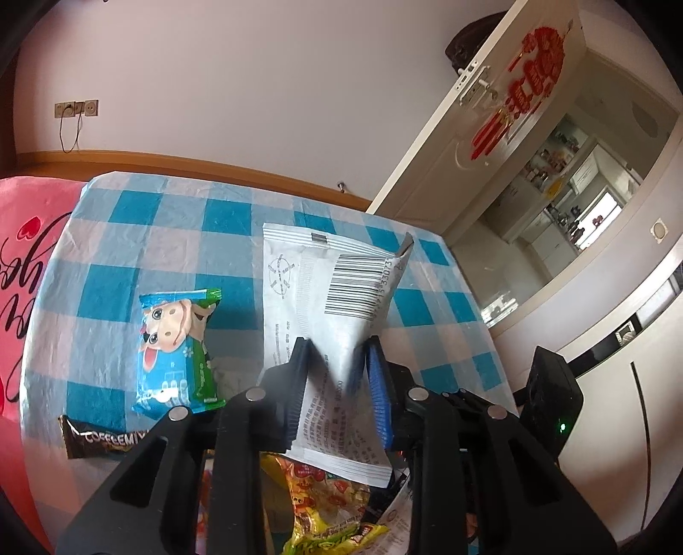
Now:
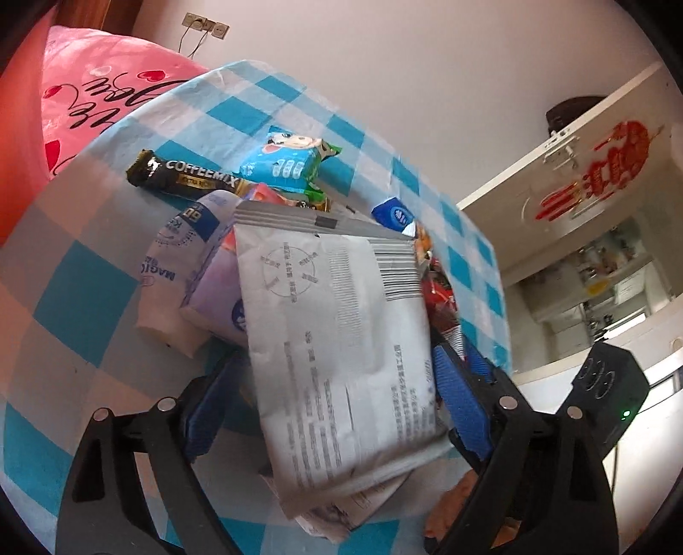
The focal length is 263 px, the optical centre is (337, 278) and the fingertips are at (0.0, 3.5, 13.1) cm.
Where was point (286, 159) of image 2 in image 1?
[168, 381]
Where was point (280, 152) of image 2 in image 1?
[159, 364]
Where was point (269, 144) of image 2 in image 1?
[146, 346]
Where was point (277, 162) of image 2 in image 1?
[163, 389]
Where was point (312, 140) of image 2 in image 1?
[182, 311]
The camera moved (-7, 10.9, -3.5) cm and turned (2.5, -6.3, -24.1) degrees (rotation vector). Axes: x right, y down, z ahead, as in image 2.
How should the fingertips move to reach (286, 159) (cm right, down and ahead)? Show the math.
Match in image 1: (168, 381)
Lens distortion: too large to triangulate
Depth by eye ≈ 17.2 cm
Right of the camera ≈ -3.7 cm
Down from the camera ≈ -8.5 cm
Offset = (right, down, depth) - fingertips = (-3.7, -8.5, 17.2) - (0.0, 3.5, 13.1) = (-3.7, -12.0, 4.1) cm
If I closed now, would that point be between the fingertips? no
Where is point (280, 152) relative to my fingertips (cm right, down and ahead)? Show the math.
Match in image 1: (159, 364)
Lens distortion: too large to triangulate
Depth by eye ≈ 17.9 cm
Right of the camera ≈ -4.3 cm
Down from the camera ≈ -9.6 cm
Offset = (right, down, depth) - fingertips = (-4.3, -9.6, 17.9) - (0.0, 3.5, 13.1) = (-4.3, -13.1, 4.8) cm
If I closed now, would that point be between the fingertips? no
